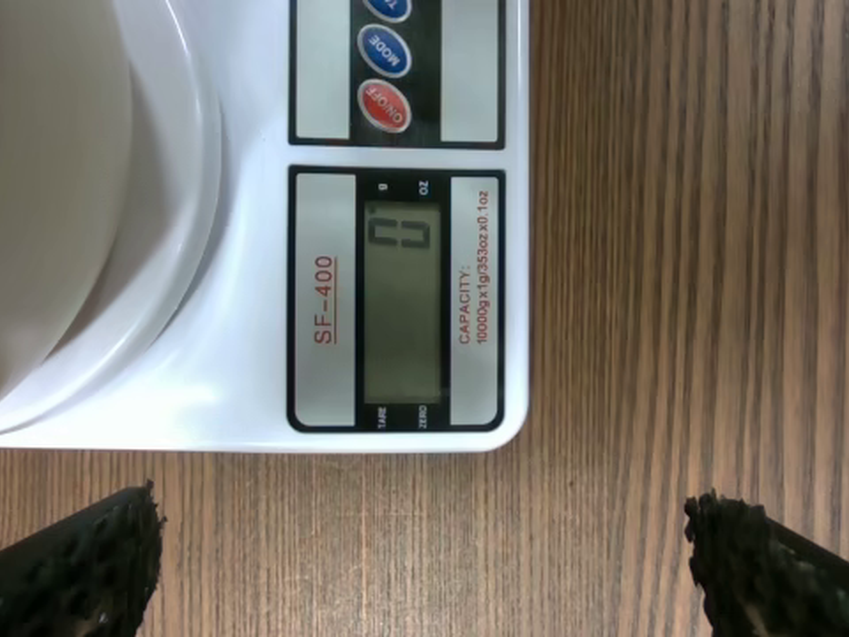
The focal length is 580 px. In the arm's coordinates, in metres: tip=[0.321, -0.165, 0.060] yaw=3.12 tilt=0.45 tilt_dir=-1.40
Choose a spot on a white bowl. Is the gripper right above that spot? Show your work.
White bowl: pixel (0, 78)
Spot straight below the gripper: (455, 447)
Gap right in the image ~ -0.051 m
Gap up in the image ~ 0.063 m
Image right, in the arm's axes = (cos(yaw), sin(yaw)) = (cos(3.12), sin(3.12)) = (-1.000, 0.022)
Image up, in the arm's axes = (-sin(yaw), cos(yaw)) = (-0.022, -1.000)
Move = gap right * image right + gap up * image up = -0.051 * (-1.000, 0.022) + 0.063 * (-0.022, -1.000) = (0.050, -0.064) m
New position = tip + move = (0.321, -0.165) + (0.050, -0.064) = (0.371, -0.229) m
Length of the move = sqrt(0.050**2 + (-0.064)**2) = 0.081 m
Lined up (within 0.02 m)? 0.081 >= 0.02, so no
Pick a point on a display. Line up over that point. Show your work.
Display: pixel (400, 223)
Spot straight below the gripper: (455, 447)
Gap right in the image ~ -0.014 m
Gap up in the image ~ 0.058 m
Image right, in the arm's axes = (cos(yaw), sin(yaw)) = (cos(3.12), sin(3.12)) = (-1.000, 0.022)
Image up, in the arm's axes = (-sin(yaw), cos(yaw)) = (-0.022, -1.000)
Move = gap right * image right + gap up * image up = -0.014 * (-1.000, 0.022) + 0.058 * (-0.022, -1.000) = (0.013, -0.058) m
New position = tip + move = (0.321, -0.165) + (0.013, -0.058) = (0.334, -0.223) m
Length of the move = sqrt(0.013**2 + (-0.058)**2) = 0.059 m
Lined up already (within 0.02 m)? 0.059 >= 0.02, so no
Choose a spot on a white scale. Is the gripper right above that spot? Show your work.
White scale: pixel (303, 324)
Spot straight below the gripper: (455, 447)
Gap right in the image ~ -0.039 m
Gap up in the image ~ 0.031 m
Image right, in the arm's axes = (cos(yaw), sin(yaw)) = (cos(3.12), sin(3.12)) = (-1.000, 0.022)
Image up, in the arm's axes = (-sin(yaw), cos(yaw)) = (-0.022, -1.000)
Move = gap right * image right + gap up * image up = -0.039 * (-1.000, 0.022) + 0.031 * (-0.022, -1.000) = (0.038, -0.032) m
New position = tip + move = (0.321, -0.165) + (0.038, -0.032) = (0.359, -0.197) m
Length of the move = sqrt(0.038**2 + (-0.032)**2) = 0.050 m
Lined up (within 0.02 m)? 0.050 >= 0.02, so no
